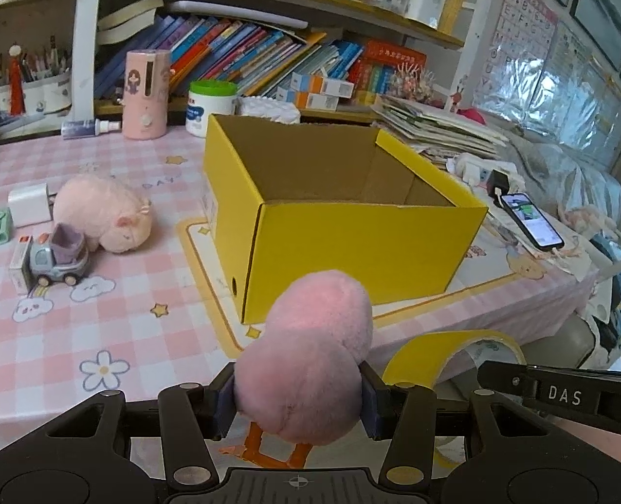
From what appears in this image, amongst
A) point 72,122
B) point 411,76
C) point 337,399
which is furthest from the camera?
point 411,76

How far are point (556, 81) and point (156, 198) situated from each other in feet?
7.08

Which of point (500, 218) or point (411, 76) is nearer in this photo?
point (500, 218)

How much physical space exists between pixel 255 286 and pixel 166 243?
0.15 meters

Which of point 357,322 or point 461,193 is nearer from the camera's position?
point 357,322

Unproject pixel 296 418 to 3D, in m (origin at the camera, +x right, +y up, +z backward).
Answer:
(-0.004, -0.050, -0.102)

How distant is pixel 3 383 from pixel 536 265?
735 mm

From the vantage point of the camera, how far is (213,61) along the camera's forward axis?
2.373 feet

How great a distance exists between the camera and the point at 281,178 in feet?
1.62

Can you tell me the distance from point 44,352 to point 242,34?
2.483ft

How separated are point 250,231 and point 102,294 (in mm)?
161

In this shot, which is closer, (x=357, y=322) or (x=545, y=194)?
(x=357, y=322)

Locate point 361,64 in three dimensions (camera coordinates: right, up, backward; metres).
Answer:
(0.138, 0.505, -0.878)

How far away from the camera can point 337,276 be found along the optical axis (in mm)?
149

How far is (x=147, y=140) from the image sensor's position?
1.974 feet

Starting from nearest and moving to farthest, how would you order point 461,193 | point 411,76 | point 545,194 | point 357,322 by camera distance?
point 357,322 < point 461,193 < point 411,76 < point 545,194

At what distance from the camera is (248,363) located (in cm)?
11.2

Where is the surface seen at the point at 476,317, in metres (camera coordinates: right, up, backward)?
(0.199, -0.075, -0.400)

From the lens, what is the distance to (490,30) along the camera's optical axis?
1.20 metres

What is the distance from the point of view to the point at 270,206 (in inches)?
9.56

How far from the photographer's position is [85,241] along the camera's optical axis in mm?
309

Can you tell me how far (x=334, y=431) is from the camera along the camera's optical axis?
107 mm

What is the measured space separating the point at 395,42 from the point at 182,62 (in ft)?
2.46
